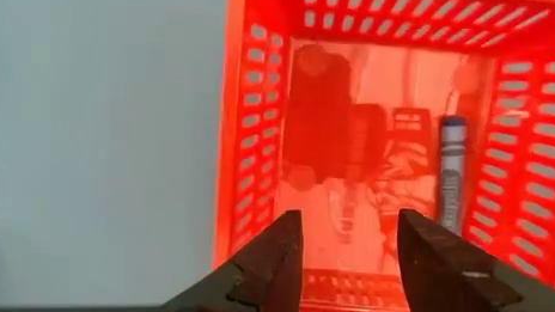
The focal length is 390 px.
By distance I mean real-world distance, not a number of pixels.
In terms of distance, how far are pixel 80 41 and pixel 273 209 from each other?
10.6 cm

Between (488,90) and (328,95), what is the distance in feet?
0.218

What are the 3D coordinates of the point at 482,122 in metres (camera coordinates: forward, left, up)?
(0.156, -0.086, 0.014)

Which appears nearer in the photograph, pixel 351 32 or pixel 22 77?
pixel 351 32

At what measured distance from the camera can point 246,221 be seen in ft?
0.440

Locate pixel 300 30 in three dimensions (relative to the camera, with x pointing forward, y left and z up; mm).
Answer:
(151, -9, 48)

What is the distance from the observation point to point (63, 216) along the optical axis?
0.185 m

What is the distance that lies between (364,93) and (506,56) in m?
0.058

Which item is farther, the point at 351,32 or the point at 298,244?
the point at 351,32

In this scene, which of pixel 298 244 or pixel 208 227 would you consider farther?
pixel 208 227

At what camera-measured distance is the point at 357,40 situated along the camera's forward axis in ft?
0.504

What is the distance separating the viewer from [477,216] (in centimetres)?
15.7

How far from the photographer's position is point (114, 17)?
0.546ft

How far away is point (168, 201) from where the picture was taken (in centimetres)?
17.9

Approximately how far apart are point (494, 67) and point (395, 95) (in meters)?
0.042

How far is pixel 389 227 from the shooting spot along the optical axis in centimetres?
16.9

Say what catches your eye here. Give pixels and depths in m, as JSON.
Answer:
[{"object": "red basket", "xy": [258, 92], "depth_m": 0.132}]

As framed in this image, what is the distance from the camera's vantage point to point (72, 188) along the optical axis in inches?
7.16
